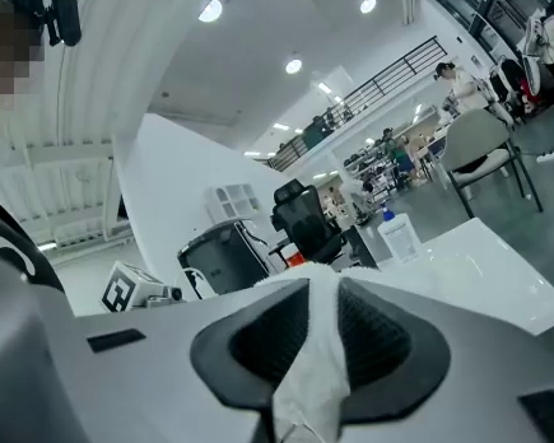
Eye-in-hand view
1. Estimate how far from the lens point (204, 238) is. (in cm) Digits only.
163
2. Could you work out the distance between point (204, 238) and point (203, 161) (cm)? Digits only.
239
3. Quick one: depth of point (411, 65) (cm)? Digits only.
357
